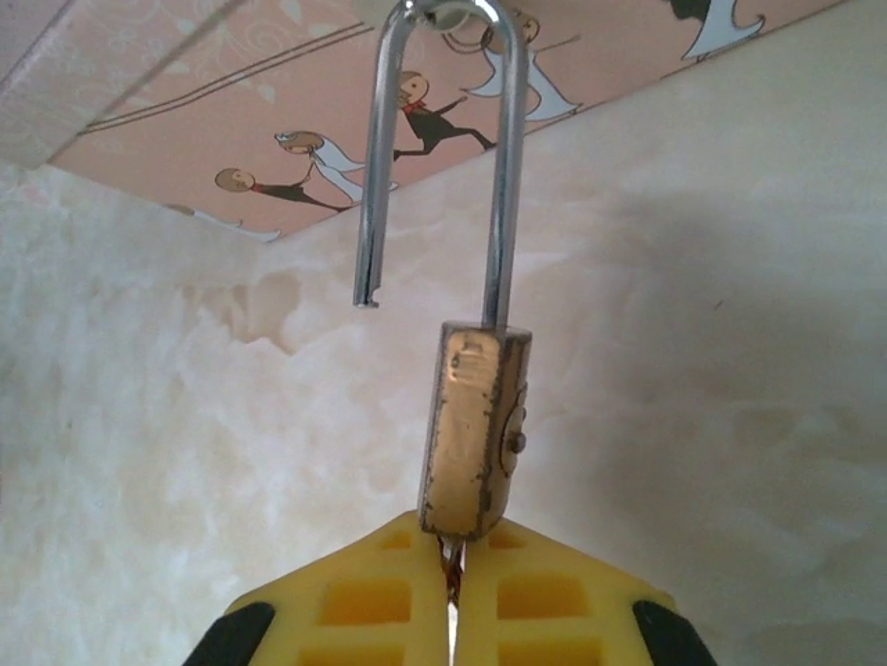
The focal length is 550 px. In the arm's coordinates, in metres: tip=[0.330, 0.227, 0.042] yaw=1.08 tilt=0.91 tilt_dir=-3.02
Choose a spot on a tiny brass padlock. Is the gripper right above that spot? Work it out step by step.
Tiny brass padlock: at (473, 430)
Going straight down, the gripper lands at: (533, 530)
Offset right in the image ≈ 0.019 m (measured in the arm's xy plane; from this camera angle, the point appears left of the landing spot)
Offset up in the image ≈ 0.017 m
Image right, in the arm's axes = (cos(yaw), sin(yaw)) = (cos(1.08), sin(1.08)) = (0.471, 0.882)
Image up, in the arm's axes = (-sin(yaw), cos(yaw)) = (-0.882, 0.471)
Move = offset right × image right + offset up × image up = 0.019 × (0.471, 0.882) + 0.017 × (-0.882, 0.471) = (-0.006, 0.025) m
Goal = tip + move = (0.330, 0.227) + (-0.006, 0.025) = (0.324, 0.252) m
Length of the move = √((-0.006)² + 0.025²) = 0.026 m
Lined up (within 0.02 m)? 0.026 ≥ 0.02, so no
